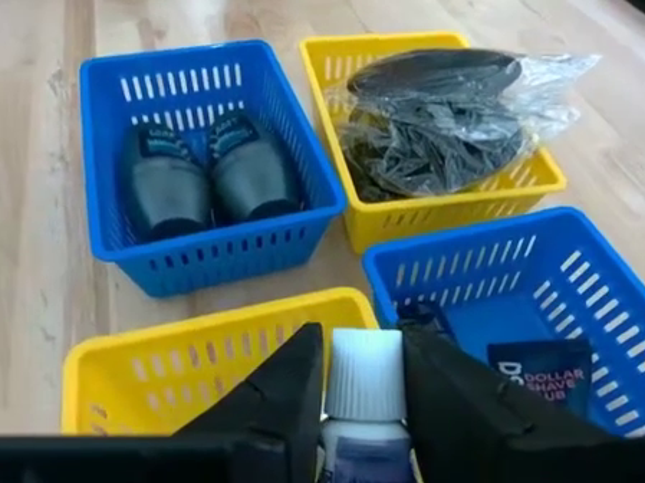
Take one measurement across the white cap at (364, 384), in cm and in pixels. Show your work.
Real size ≈ 1.8 cm
Opposite edges: (364, 329), (364, 420)
Apparent size = 420 - 329 = 91 px
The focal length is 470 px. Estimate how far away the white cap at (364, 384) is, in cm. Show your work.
Distance from the camera = focal length · real size / apparent size = 470 · 1.8 / 91 = 9.3 cm
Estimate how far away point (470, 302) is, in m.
0.25
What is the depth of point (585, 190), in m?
0.31
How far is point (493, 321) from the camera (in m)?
0.25
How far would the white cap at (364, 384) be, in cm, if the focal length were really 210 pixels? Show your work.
Distance from the camera = focal length · real size / apparent size = 210 · 1.8 / 91 = 4.2 cm
